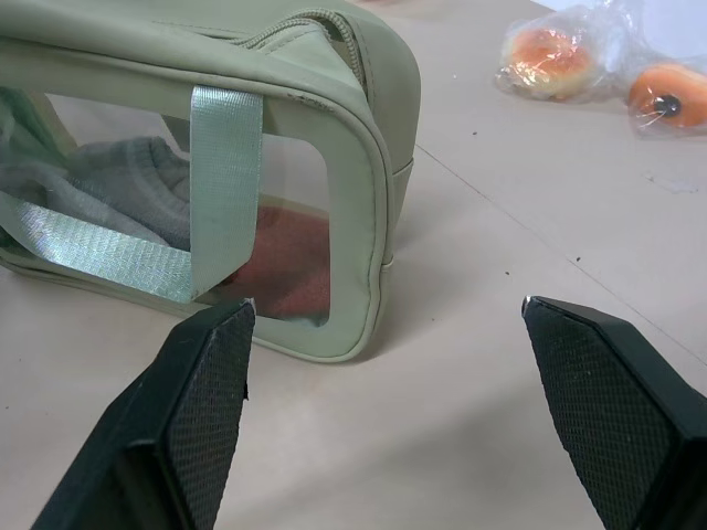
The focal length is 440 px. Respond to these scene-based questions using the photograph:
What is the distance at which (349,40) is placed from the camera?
0.151 m

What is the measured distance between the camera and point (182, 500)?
62 millimetres

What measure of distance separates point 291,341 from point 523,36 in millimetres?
389

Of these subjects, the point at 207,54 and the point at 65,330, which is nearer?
the point at 207,54

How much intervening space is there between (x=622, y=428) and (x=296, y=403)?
16.5cm

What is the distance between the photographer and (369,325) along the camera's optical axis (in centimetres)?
20.3

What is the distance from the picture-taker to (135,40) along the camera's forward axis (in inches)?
5.37

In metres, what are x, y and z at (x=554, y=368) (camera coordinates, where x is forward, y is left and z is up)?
(0.090, -0.043, -0.021)

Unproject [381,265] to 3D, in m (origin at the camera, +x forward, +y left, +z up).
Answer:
(0.182, -0.014, 0.000)

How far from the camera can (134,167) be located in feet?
0.885

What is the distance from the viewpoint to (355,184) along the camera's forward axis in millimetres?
159

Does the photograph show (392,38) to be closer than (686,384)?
No

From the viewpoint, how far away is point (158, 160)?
27.4 centimetres

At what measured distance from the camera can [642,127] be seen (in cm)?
38.1

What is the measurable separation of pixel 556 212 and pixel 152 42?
0.908 ft

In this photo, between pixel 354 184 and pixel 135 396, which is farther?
pixel 354 184

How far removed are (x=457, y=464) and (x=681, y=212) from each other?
0.865ft

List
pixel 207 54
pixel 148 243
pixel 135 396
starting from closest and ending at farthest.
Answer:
pixel 135 396 → pixel 207 54 → pixel 148 243

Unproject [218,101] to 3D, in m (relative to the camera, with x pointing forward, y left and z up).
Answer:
(0.140, 0.042, 0.053)

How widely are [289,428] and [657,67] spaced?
1.492 ft

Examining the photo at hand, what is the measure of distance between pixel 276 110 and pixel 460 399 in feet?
0.512

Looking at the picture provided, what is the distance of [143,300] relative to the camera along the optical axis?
0.245 meters

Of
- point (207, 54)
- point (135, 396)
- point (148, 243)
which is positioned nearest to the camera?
point (135, 396)
